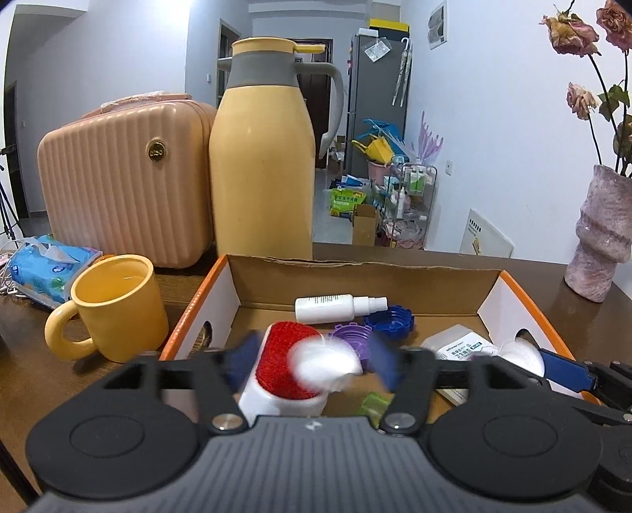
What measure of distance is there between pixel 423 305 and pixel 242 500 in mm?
324

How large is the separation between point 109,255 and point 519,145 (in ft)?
4.227

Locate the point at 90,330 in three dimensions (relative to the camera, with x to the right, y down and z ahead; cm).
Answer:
(-21.6, 6.5, 21.9)

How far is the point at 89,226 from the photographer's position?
343mm

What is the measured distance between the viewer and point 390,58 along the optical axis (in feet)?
7.274

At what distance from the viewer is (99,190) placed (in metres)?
0.318

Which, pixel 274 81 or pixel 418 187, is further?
pixel 418 187

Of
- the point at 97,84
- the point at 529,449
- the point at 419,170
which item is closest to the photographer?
the point at 529,449

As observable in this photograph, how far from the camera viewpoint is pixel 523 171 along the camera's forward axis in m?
0.870

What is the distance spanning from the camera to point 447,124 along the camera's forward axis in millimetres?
1556

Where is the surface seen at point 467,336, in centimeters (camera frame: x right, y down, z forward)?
(13.9, 6.7, 23.7)

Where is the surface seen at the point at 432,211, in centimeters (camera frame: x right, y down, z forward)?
(78.4, -34.7, 184.1)

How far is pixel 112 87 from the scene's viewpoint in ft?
6.350

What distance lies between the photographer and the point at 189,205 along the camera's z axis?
13.34 inches

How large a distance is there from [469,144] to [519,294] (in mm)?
1365

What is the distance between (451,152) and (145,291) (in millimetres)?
1744

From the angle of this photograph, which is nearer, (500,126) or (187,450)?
(187,450)

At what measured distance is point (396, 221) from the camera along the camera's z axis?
6.363 ft

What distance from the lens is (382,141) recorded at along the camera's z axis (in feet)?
7.608

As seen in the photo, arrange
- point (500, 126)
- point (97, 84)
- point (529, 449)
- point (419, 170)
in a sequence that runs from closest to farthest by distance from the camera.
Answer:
1. point (529, 449)
2. point (500, 126)
3. point (419, 170)
4. point (97, 84)

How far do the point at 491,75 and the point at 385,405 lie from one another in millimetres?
1475

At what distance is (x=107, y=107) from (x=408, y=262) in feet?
1.797

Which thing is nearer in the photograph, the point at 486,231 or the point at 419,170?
the point at 486,231
